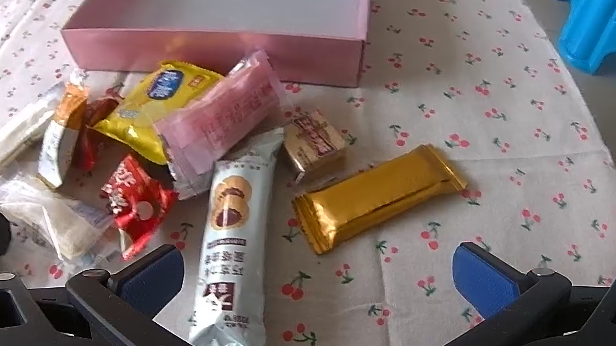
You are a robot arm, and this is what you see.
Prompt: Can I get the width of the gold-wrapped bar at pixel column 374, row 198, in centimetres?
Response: Best guess: 3.4 cm.

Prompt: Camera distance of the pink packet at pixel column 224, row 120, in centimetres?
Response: The depth is 24.1 cm.

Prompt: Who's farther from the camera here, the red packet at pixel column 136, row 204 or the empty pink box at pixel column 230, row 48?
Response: That's the empty pink box.

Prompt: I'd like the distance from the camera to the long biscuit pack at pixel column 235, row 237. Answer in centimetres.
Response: 20.8 cm or so.

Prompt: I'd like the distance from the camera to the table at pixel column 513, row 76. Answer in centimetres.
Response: Close to 32.5 cm.

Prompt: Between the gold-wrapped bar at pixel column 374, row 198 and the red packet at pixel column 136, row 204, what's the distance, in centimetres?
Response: Somewhere around 13.9 cm.

